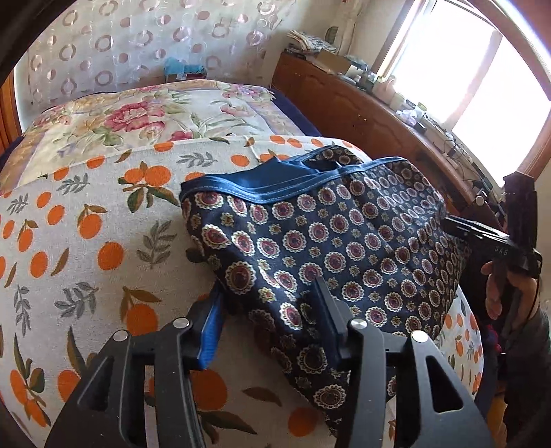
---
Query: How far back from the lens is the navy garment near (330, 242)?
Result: Around 13.8 cm.
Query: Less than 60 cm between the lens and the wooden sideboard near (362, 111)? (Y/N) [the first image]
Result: N.
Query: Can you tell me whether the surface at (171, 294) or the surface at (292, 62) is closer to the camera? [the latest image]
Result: The surface at (171, 294).
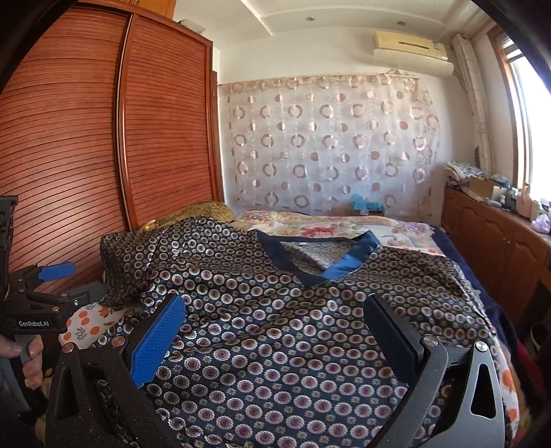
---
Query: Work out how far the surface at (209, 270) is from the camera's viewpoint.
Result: Around 27.1 cm.
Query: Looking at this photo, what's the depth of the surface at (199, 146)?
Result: Around 115.4 cm.
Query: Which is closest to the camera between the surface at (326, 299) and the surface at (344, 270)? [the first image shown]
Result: The surface at (326, 299).
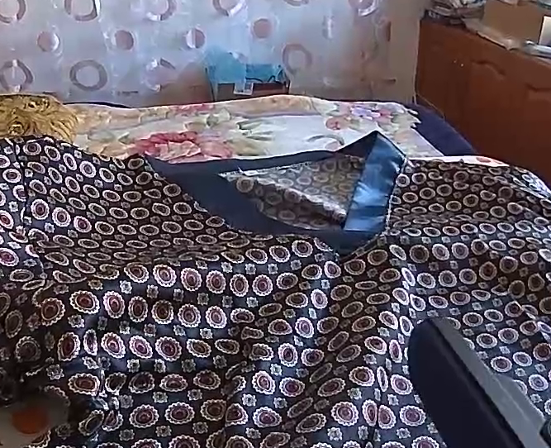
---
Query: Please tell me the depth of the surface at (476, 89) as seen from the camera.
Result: Around 199.6 cm.
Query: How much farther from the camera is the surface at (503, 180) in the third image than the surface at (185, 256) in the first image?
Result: 38.5 cm.
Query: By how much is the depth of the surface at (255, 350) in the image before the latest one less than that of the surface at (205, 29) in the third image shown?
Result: 188.8 cm.
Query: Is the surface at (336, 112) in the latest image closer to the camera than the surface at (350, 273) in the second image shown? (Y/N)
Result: N.
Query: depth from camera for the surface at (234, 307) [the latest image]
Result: Around 31.6 cm.
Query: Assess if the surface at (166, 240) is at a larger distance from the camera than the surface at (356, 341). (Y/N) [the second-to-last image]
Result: Y.
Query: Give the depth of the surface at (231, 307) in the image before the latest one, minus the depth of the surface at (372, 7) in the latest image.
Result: -193.4 cm.
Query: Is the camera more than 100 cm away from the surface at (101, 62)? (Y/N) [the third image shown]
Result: Y.
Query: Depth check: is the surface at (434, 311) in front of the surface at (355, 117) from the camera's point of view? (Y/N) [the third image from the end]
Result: Y.
